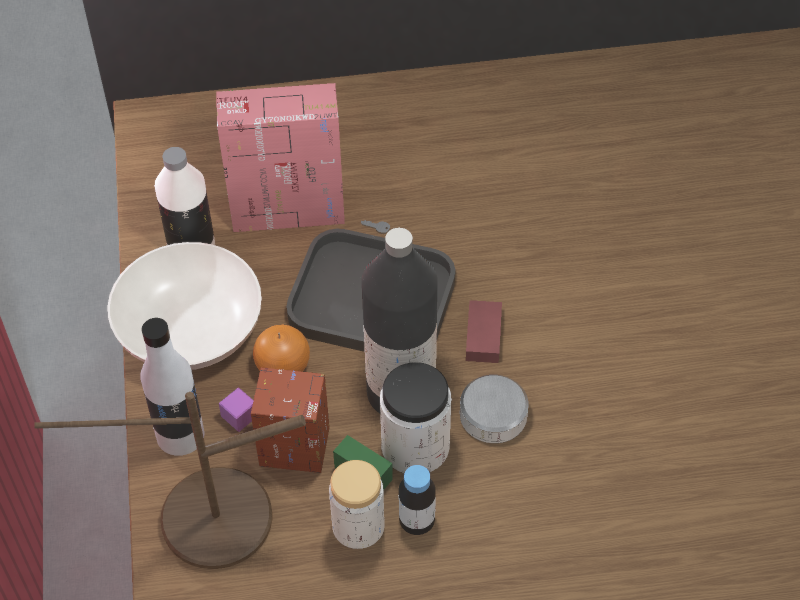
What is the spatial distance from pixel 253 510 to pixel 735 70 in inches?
39.75

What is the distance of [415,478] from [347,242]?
447mm

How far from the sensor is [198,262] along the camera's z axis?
201.8 centimetres

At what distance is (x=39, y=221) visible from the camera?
10.660 ft

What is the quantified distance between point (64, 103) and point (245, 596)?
6.444 ft

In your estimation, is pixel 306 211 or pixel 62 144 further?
pixel 62 144

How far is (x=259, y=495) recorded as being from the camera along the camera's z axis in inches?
71.77

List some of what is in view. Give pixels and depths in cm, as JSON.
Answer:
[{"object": "jar", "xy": [357, 504], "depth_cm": 170.7}, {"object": "bowl", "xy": [188, 299], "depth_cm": 201.1}]

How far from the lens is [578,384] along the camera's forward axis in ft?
6.334

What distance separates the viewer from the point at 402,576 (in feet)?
5.818

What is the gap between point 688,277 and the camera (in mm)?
2031

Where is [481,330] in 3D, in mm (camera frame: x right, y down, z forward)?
(106, 40, 1955)

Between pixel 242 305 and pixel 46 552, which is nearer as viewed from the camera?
pixel 242 305

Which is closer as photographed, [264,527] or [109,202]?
[264,527]

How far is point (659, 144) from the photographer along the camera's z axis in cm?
217.4

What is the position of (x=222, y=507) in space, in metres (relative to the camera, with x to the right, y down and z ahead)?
(-0.213, 0.249, 1.814)

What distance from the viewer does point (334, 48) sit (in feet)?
7.259

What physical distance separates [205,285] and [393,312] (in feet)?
1.296
